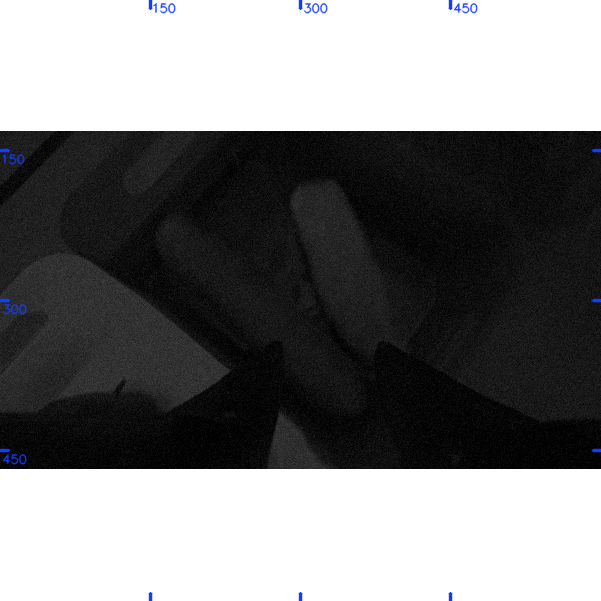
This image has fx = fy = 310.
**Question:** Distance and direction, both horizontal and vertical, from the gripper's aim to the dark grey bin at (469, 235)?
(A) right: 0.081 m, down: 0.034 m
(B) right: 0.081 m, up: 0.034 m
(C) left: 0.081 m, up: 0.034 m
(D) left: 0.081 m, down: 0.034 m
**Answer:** B

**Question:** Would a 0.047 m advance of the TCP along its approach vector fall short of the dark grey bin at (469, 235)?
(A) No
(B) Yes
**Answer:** B

